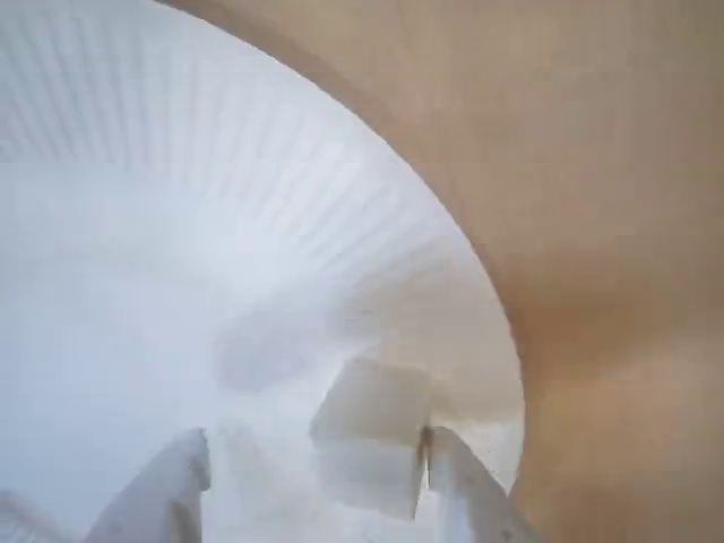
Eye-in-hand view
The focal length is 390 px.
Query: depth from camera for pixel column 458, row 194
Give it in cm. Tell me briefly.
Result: In this image, the depth of pixel column 458, row 194 is roughly 10.0 centimetres.
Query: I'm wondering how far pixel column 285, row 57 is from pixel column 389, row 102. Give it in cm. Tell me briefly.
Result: The distance of pixel column 389, row 102 from pixel column 285, row 57 is about 2.6 centimetres.
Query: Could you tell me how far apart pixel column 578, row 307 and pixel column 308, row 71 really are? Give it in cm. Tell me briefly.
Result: Straight-line distance, pixel column 578, row 307 to pixel column 308, row 71: 9.5 centimetres.
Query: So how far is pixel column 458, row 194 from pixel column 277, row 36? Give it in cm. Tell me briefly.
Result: Measured point to point, pixel column 458, row 194 and pixel column 277, row 36 are 5.6 centimetres apart.
